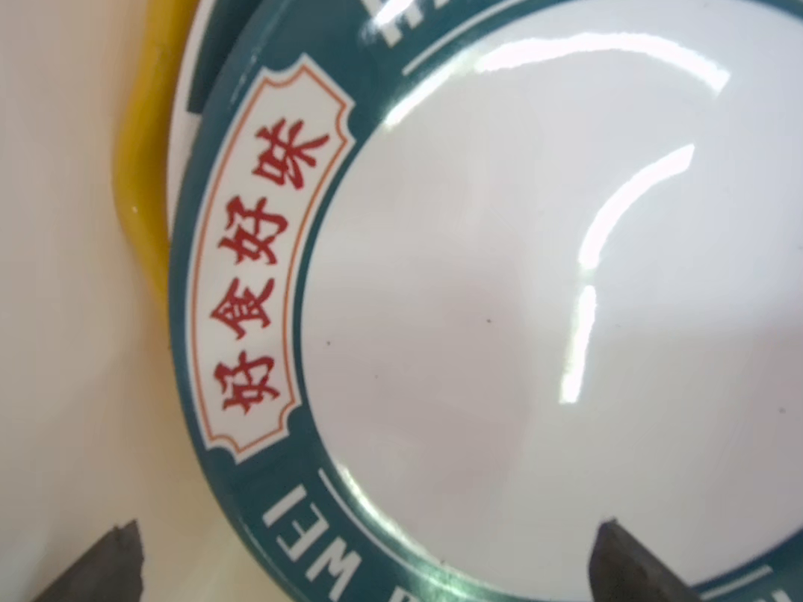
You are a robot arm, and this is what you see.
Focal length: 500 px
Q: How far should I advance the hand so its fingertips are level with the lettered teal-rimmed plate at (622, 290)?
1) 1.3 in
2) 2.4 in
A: 1
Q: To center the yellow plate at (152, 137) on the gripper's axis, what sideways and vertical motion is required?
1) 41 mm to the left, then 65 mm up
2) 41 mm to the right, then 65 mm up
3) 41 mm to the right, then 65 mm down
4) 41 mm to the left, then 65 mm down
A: 1
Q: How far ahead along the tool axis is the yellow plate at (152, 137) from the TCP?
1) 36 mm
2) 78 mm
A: 1
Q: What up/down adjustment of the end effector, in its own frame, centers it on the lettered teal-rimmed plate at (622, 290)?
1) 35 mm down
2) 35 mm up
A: 2
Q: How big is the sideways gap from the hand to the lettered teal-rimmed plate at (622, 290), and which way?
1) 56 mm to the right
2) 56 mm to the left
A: 1
